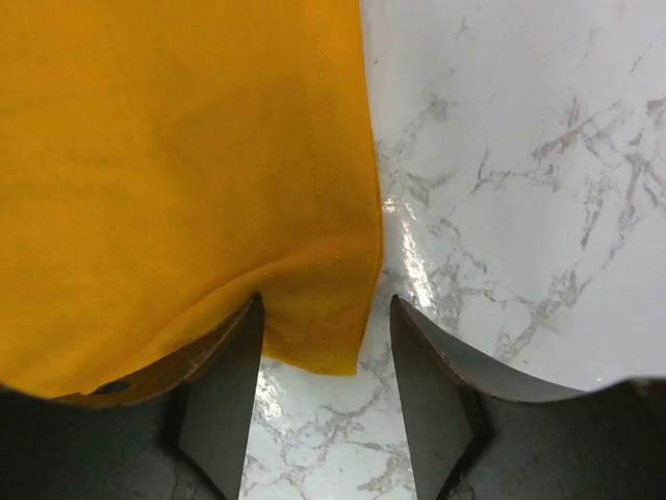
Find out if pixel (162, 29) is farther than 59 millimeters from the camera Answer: Yes
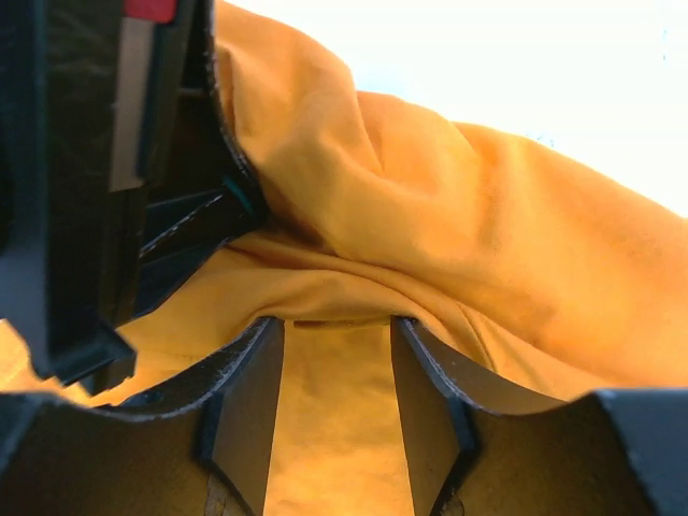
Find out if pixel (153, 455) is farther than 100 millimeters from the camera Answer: No
